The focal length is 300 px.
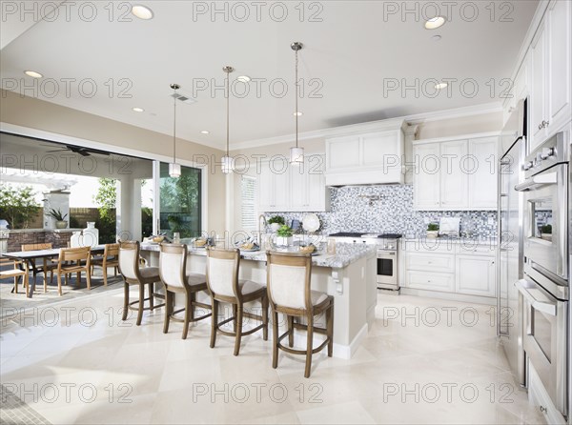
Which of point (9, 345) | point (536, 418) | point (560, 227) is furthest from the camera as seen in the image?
point (9, 345)

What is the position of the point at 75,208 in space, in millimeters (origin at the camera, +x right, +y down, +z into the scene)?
(-4830, -99, 6887)

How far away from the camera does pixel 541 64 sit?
2.18 meters

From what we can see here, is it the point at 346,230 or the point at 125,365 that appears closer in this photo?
the point at 125,365

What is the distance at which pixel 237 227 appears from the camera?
680 centimetres

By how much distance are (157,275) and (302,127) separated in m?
3.50

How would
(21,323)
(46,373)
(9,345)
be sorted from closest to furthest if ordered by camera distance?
(46,373) → (9,345) → (21,323)

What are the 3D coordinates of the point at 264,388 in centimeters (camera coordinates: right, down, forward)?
(-16, 131, 223)

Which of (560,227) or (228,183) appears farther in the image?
(228,183)

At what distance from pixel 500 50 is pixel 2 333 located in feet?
19.5

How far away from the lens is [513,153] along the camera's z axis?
90.7 inches

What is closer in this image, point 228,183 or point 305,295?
point 305,295

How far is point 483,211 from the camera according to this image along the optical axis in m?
4.40

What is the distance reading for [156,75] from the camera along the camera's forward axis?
11.3ft

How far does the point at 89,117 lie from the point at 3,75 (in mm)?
1019

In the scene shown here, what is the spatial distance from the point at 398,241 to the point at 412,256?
0.30 meters

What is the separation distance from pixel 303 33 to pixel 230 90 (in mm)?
1475

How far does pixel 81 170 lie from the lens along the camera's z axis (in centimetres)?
655

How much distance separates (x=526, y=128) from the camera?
2184 millimetres

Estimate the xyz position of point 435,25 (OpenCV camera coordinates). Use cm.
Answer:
(126, -158, 252)

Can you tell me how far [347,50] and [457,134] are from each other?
262cm

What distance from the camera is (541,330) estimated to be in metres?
1.77

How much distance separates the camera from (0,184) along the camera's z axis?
5.67 m
